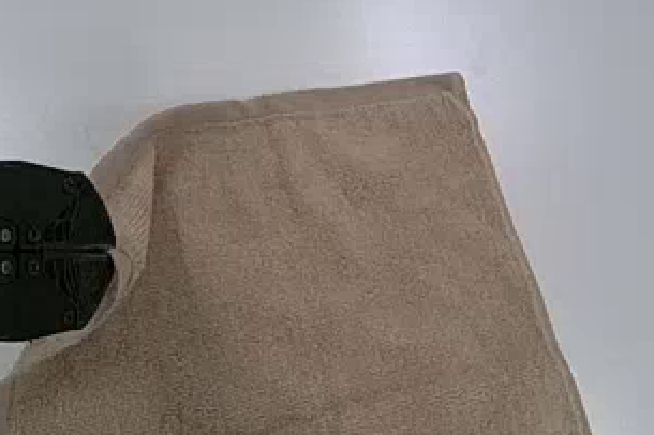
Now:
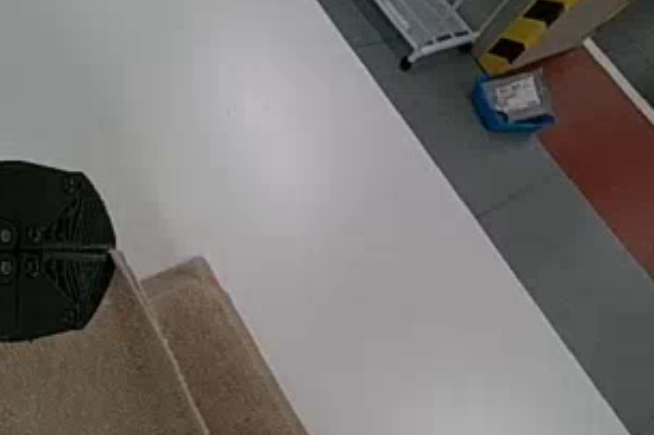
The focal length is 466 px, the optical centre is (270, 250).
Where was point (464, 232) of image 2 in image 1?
out of view
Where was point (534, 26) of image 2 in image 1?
out of view
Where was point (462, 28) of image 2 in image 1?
out of view
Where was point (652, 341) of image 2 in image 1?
out of view
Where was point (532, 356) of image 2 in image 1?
out of view
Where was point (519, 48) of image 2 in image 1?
out of view
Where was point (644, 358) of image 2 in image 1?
out of view
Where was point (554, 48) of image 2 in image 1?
out of view
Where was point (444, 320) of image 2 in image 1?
out of view
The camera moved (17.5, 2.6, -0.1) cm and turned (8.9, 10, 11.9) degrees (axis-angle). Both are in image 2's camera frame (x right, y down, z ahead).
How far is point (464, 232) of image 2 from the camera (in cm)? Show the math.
Match in image 1: out of view, so can't triangulate
Depth ≈ 43.4 cm
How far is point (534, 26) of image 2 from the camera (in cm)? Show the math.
Match in image 1: out of view, so can't triangulate
Depth ≈ 178.0 cm
